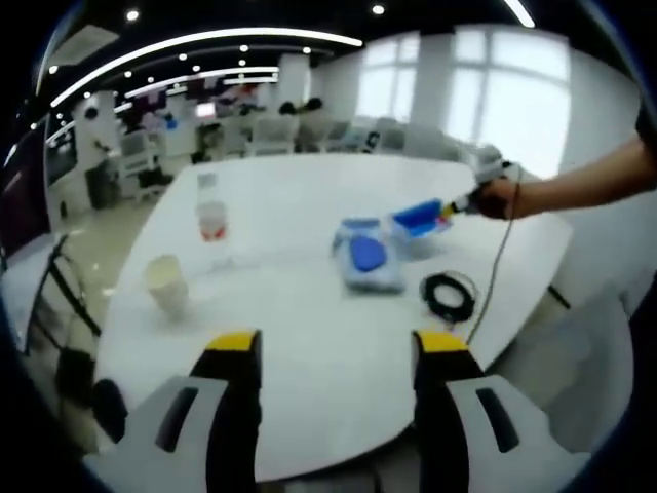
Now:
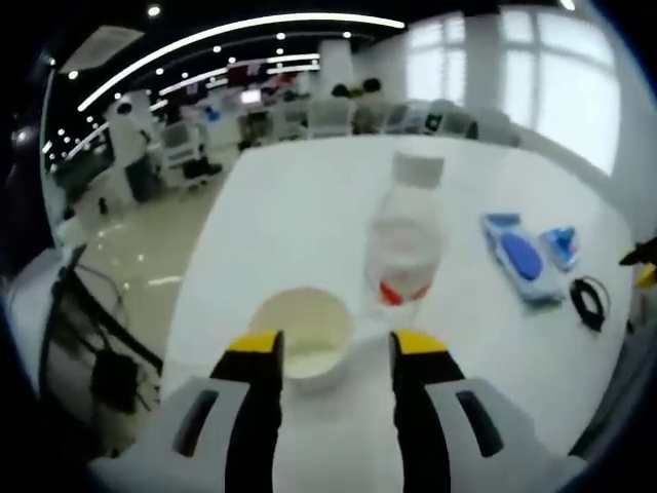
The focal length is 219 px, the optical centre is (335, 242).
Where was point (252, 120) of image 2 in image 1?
[206, 132]
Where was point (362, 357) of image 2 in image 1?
[205, 307]
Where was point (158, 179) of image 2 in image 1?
[115, 186]
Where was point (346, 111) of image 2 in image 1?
[287, 129]
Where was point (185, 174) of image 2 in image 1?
[139, 183]
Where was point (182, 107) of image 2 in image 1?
[143, 114]
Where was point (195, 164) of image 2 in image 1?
[149, 174]
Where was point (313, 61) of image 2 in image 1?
[274, 73]
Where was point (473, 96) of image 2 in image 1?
[419, 112]
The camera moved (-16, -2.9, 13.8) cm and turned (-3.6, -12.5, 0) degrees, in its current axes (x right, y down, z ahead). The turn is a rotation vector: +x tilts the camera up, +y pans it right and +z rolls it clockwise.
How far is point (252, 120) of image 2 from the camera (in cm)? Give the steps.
Match in image 1: (206, 132)
Lens distortion: too large to triangulate
Estimated depth ≈ 345.3 cm
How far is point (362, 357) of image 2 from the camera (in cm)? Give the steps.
Match in image 1: (205, 307)
Lens distortion: too large to triangulate
Estimated depth ≈ 18.7 cm
